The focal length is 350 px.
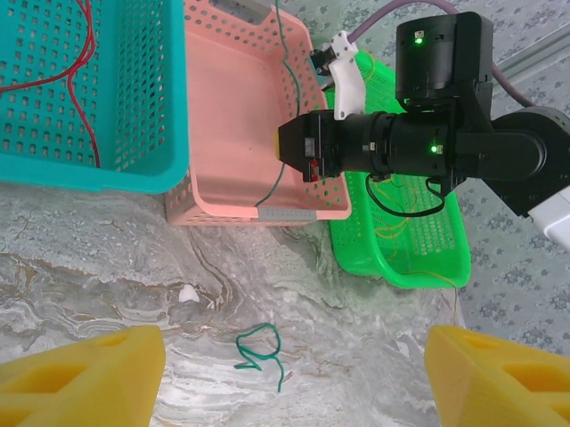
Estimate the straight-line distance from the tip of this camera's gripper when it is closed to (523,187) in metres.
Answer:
0.231

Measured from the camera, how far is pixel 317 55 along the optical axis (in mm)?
329

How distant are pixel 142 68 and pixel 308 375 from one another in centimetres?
37.7

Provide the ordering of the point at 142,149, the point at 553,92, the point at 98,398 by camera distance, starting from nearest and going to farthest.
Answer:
the point at 98,398 < the point at 142,149 < the point at 553,92

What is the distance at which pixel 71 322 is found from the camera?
0.279 meters

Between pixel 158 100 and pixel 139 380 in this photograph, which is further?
pixel 158 100

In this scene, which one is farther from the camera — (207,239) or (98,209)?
(207,239)

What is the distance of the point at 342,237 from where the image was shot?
48.0cm

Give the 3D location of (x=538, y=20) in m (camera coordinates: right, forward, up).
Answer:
(0.456, 0.634, 0.354)

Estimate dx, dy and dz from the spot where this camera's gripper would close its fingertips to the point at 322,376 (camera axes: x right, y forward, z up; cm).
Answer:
(4.0, 33.2, -16.4)

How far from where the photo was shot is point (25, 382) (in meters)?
0.066

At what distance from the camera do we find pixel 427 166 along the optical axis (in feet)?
0.945

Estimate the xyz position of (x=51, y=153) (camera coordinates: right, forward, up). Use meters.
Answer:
(-0.210, 0.305, 0.053)

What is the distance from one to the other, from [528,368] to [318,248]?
42.0 centimetres

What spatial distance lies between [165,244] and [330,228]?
0.801ft

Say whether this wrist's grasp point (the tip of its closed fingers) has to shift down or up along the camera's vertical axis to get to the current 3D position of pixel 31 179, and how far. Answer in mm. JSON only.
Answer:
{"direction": "up", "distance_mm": 55}

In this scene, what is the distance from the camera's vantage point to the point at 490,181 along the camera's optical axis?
0.260m

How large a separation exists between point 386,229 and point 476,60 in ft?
1.218

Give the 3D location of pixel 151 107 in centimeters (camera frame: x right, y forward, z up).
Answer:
(-12.0, 30.3, 9.3)

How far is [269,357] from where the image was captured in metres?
0.385

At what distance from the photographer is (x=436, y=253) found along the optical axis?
1.957ft

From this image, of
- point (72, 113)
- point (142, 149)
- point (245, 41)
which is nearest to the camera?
point (142, 149)

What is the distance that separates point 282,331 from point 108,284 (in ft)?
0.650

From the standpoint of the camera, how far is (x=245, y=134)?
46.4cm

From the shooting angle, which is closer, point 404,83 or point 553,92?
point 404,83

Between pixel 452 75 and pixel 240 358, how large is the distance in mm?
326

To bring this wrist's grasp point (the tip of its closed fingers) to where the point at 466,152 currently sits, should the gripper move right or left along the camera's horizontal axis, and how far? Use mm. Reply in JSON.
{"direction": "right", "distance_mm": 129}
